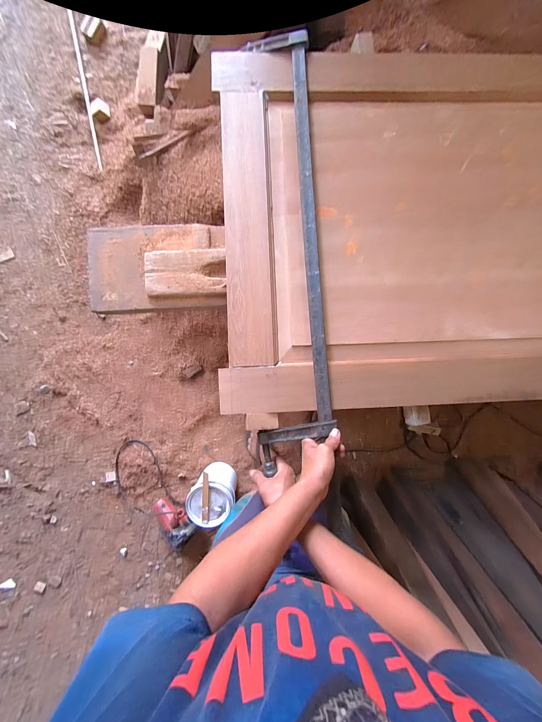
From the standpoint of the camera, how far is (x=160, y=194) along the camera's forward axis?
985 mm

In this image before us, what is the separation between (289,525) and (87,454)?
1.269 meters

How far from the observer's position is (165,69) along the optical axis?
3.667 feet

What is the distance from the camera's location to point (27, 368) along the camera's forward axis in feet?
4.144

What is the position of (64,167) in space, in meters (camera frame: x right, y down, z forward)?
(-0.942, -0.883, 1.236)

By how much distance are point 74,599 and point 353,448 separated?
153.6cm

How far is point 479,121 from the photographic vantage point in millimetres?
626

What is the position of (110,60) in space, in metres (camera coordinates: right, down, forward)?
(-0.728, -1.365, 1.227)

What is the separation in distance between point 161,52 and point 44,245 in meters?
0.953

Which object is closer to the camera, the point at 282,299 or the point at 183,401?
the point at 282,299

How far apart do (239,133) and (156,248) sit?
1.025 ft

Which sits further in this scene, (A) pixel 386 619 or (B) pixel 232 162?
(B) pixel 232 162

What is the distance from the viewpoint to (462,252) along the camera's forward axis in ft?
2.043

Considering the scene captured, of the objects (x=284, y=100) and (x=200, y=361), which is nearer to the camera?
(x=284, y=100)

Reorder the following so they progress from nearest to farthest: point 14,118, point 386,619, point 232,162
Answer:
point 386,619 < point 232,162 < point 14,118

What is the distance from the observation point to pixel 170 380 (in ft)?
4.215

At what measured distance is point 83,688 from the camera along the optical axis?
0.803ft

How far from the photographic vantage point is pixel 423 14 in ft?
2.333

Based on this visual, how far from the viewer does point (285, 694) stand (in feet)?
0.638

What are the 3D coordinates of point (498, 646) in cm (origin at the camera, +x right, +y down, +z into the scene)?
(65.8, 82.5, 78.2)

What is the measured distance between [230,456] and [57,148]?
1.626 m

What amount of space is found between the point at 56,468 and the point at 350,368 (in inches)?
57.64

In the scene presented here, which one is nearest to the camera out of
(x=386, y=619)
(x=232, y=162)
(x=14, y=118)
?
(x=386, y=619)
